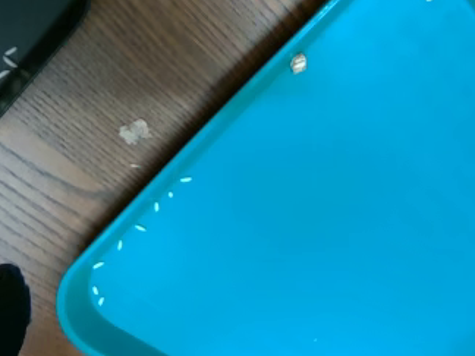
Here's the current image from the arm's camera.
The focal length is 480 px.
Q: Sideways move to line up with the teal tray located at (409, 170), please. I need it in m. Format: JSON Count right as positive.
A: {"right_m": 0.090}
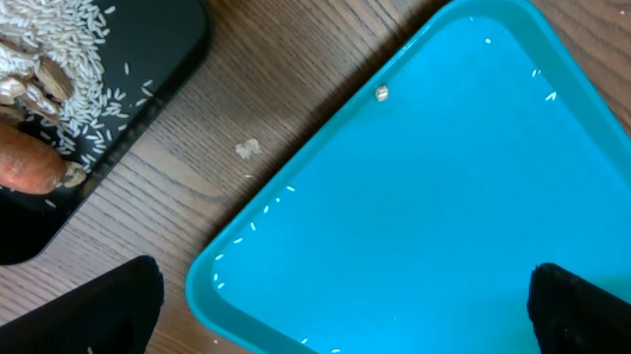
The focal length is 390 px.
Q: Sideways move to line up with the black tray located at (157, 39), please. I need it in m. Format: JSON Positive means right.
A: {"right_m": -0.104}
